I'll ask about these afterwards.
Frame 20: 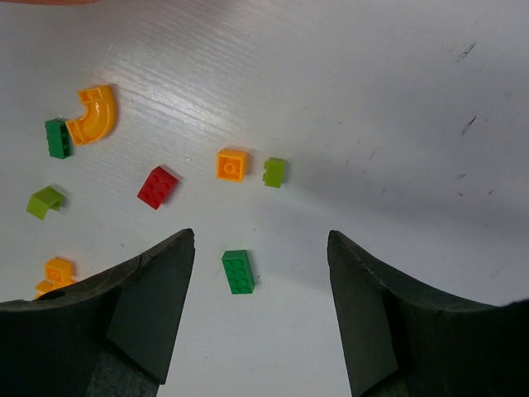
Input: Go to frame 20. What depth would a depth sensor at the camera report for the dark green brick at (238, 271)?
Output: 22.5 cm
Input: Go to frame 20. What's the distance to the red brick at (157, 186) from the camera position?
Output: 20.9 cm
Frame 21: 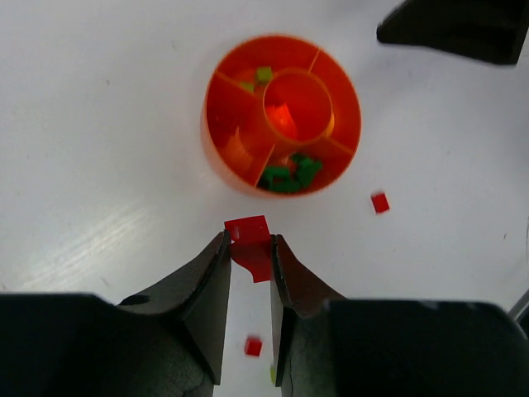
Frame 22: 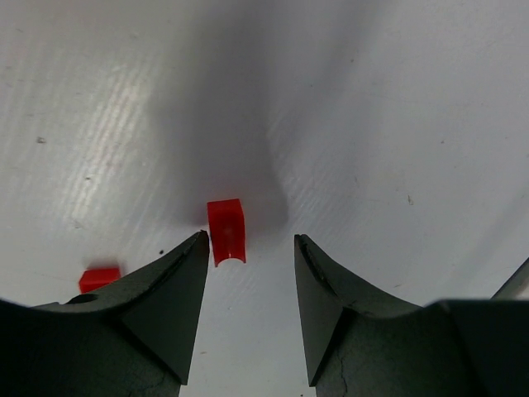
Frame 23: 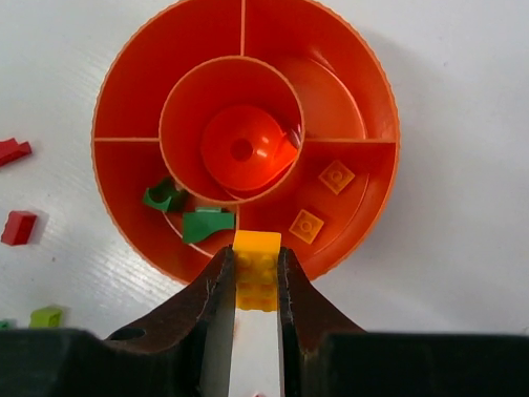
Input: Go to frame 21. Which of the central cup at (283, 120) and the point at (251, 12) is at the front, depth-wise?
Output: The central cup at (283, 120)
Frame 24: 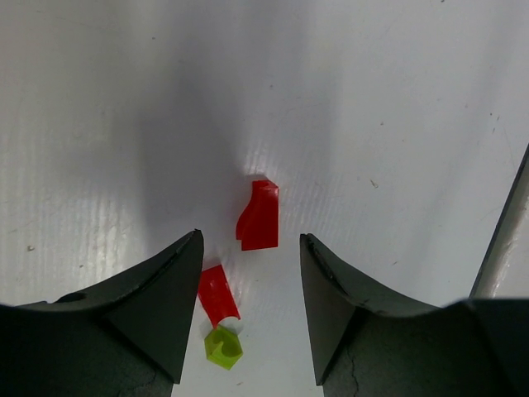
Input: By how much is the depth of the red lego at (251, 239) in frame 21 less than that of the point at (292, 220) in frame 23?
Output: 10.9 cm
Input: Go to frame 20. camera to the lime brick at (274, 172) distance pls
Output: 19.3 cm
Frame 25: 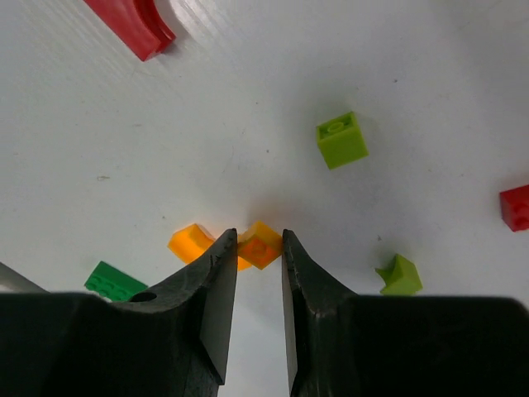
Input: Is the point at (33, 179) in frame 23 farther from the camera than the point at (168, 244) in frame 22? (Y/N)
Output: Y
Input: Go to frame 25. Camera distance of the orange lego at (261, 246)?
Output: 14.5 cm
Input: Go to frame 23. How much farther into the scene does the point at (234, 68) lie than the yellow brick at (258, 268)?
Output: 3.8 cm
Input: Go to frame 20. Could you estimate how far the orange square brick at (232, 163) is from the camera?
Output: 19.1 cm
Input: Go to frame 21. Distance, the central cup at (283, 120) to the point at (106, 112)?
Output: 18.5 cm
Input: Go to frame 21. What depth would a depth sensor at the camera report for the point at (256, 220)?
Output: 14.5 cm
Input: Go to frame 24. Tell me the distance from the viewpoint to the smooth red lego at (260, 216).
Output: 15.8 cm
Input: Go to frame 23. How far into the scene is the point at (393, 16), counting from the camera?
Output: 28.4 cm
